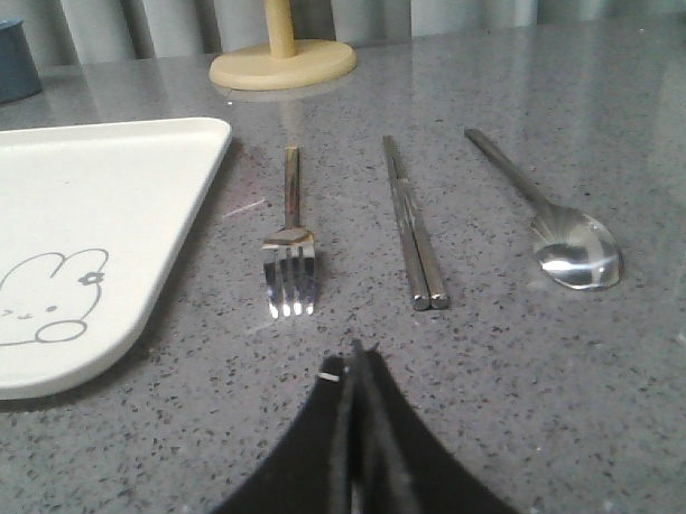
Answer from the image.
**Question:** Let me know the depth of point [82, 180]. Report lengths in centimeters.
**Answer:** Roughly 36.0 centimeters

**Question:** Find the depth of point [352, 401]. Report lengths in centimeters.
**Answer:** Roughly 9.3 centimeters

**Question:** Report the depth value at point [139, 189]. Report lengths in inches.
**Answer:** Roughly 13.5 inches

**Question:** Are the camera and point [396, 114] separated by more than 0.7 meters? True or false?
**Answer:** False

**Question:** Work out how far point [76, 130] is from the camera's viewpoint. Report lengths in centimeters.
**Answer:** Roughly 41.2 centimeters

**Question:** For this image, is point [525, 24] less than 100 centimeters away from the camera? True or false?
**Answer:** True

